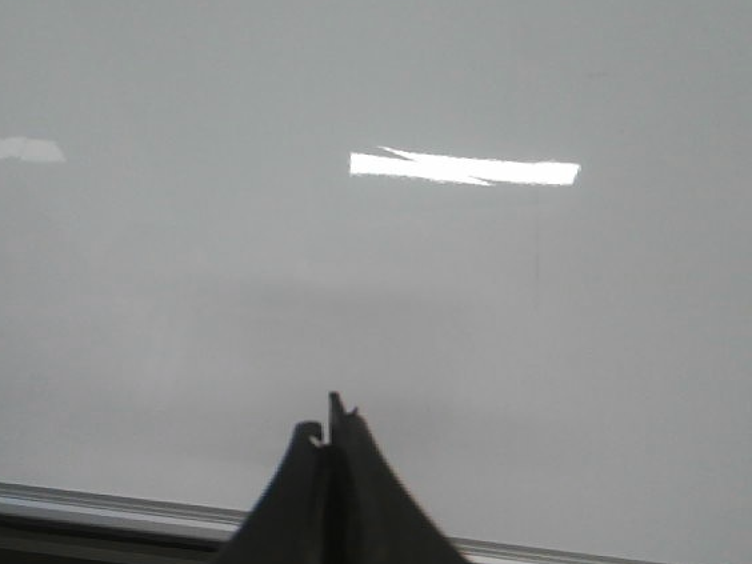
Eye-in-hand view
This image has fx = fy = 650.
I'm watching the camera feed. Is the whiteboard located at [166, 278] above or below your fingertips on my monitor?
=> above
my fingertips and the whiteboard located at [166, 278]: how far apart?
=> about 262 mm
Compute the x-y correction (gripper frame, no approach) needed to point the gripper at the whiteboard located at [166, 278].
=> left 90 mm / down 49 mm
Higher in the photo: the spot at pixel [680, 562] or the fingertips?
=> the fingertips
